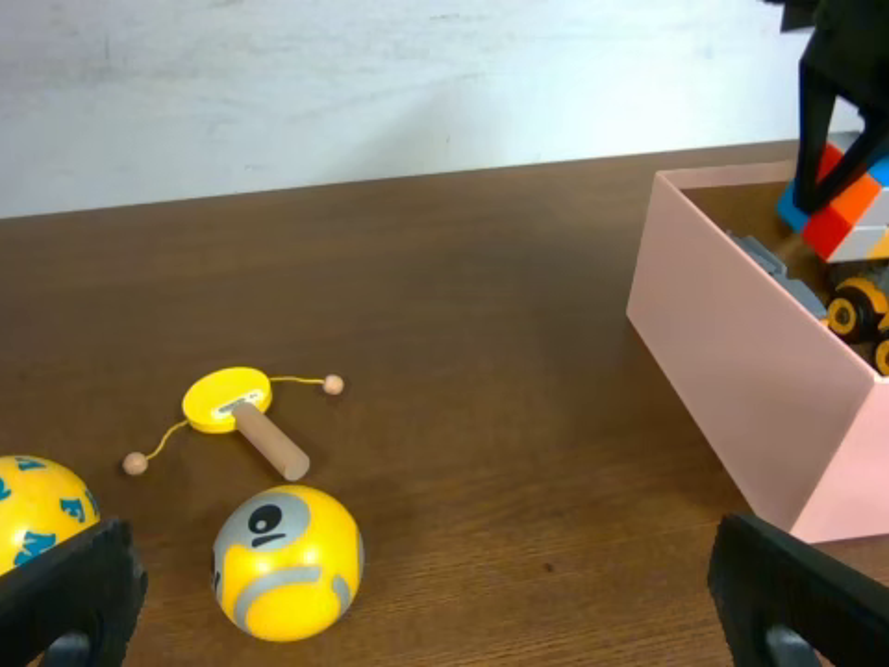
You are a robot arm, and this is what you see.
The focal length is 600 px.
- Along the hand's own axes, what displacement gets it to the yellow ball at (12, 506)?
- 157 millimetres left; 84 millimetres down; 101 millimetres forward
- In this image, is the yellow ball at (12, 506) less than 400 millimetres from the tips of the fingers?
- Yes
